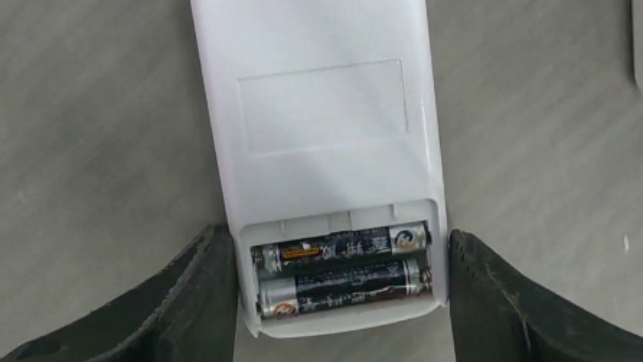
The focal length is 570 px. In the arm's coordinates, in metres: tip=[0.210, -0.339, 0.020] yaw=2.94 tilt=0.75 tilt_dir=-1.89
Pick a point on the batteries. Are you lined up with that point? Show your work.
Batteries: pixel (336, 289)
Spot straight below the gripper: (346, 245)
Offset right in the image ≈ -0.003 m
Offset up in the image ≈ -0.008 m
Image right, in the arm's axes = (cos(yaw), sin(yaw)) = (cos(2.94), sin(2.94)) = (-0.980, 0.200)
Image up, in the arm's axes = (-sin(yaw), cos(yaw)) = (-0.200, -0.980)
Move = offset right × image right + offset up × image up = -0.003 × (-0.980, 0.200) + (-0.008) × (-0.200, -0.980) = (0.005, 0.007) m
New position = tip + move = (0.210, -0.339) + (0.005, 0.007) = (0.215, -0.332) m
Length of the move = √(0.005² + 0.007²) = 0.009 m
Lined up (within 0.02 m)? 0.009 < 0.02, so yes
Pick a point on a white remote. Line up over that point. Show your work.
White remote: pixel (315, 15)
Spot straight below the gripper: (346, 245)
Offset right in the image ≈ -0.010 m
Offset up in the image ≈ 0.057 m
Image right, in the arm's axes = (cos(yaw), sin(yaw)) = (cos(2.94), sin(2.94)) = (-0.980, 0.200)
Image up, in the arm's axes = (-sin(yaw), cos(yaw)) = (-0.200, -0.980)
Move = offset right × image right + offset up × image up = -0.010 × (-0.980, 0.200) + 0.057 × (-0.200, -0.980) = (-0.002, -0.058) m
New position = tip + move = (0.210, -0.339) + (-0.002, -0.058) = (0.208, -0.397) m
Length of the move = √((-0.002)² + (-0.058)²) = 0.058 m
Already lined up (within 0.02 m)? 0.058 ≥ 0.02, so no
